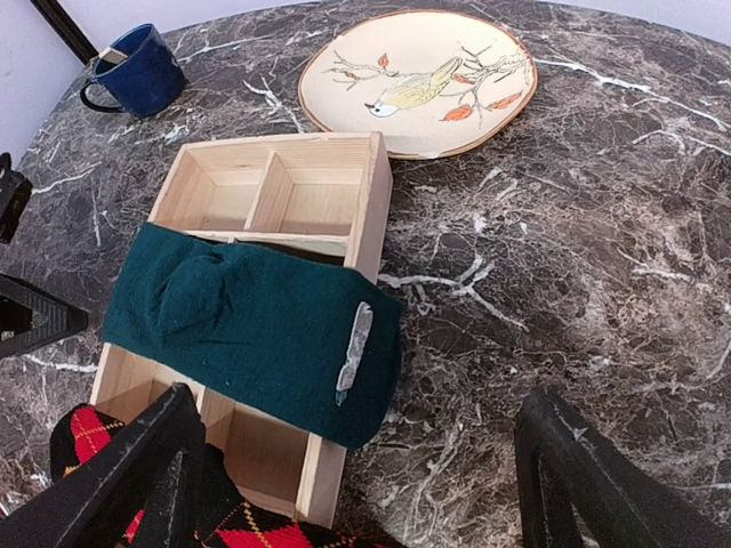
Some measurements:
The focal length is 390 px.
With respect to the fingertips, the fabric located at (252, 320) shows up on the left side of the frame.
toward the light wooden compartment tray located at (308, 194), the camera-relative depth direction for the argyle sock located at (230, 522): farther
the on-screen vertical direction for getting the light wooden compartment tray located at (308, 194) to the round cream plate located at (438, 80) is up
